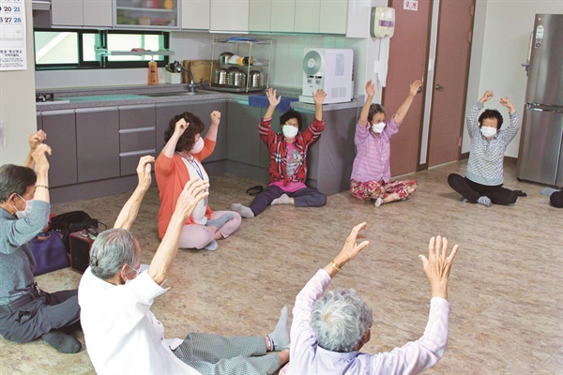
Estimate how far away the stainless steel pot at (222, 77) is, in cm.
702.7
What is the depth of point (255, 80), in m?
7.074
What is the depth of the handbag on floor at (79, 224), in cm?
448.4
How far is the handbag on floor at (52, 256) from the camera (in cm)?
420.7
